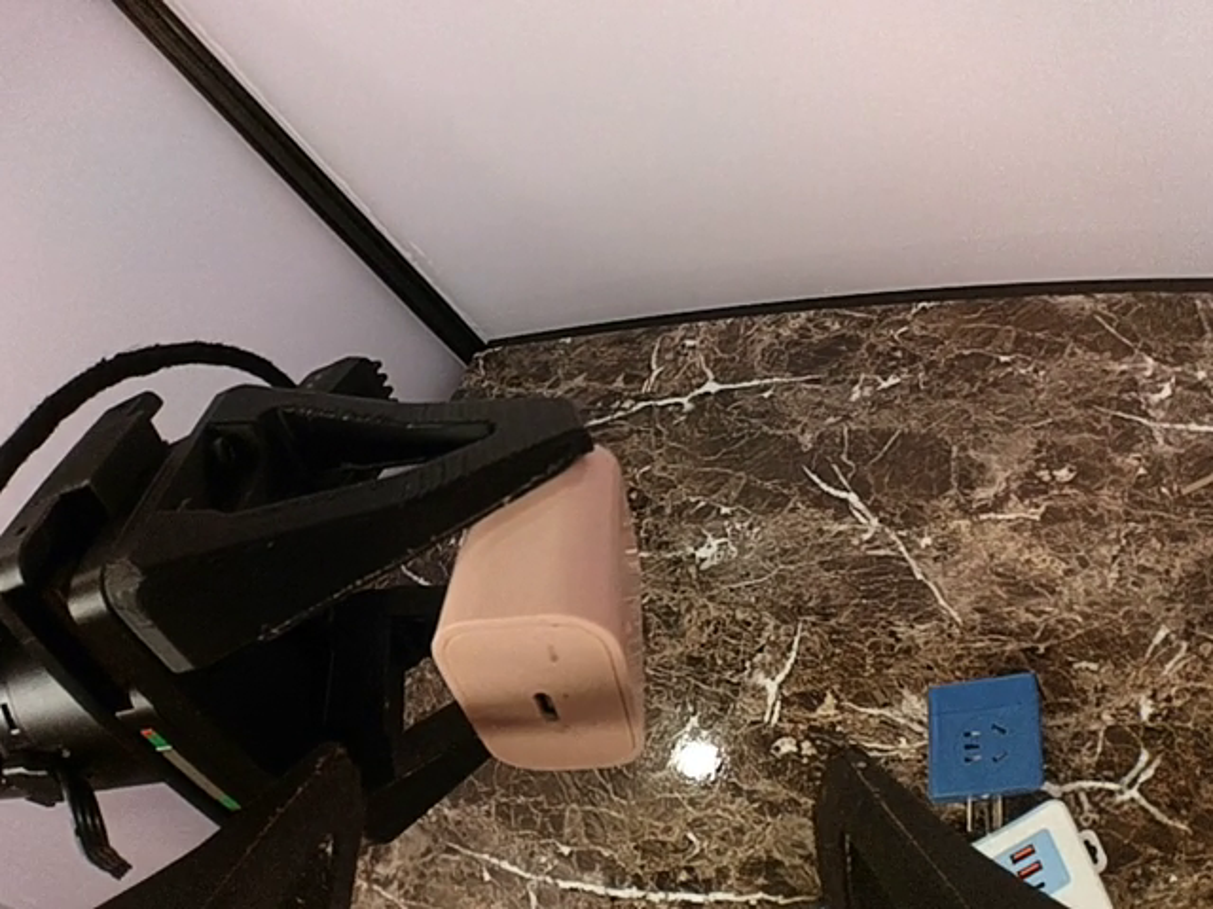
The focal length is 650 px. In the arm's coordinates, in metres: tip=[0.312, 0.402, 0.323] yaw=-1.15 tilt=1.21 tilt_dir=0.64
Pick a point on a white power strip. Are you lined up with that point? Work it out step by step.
White power strip: pixel (1043, 847)
Going straight down, the gripper lands at: (869, 853)
Gap right in the image ≈ 0.095 m
Gap up in the image ≈ -0.022 m
Image right, in the arm's axes = (cos(yaw), sin(yaw)) = (cos(-1.15), sin(-1.15)) = (0.408, -0.913)
Image up, in the arm's axes = (-sin(yaw), cos(yaw)) = (0.913, 0.408)
Move = gap right × image right + gap up × image up = 0.095 × (0.408, -0.913) + (-0.022) × (0.913, 0.408) = (0.019, -0.096) m
New position = tip + move = (0.312, 0.402) + (0.019, -0.096) = (0.331, 0.306) m
Length of the move = √(0.019² + (-0.096)²) = 0.098 m
Lined up (within 0.02 m)? 0.098 ≥ 0.02, so no
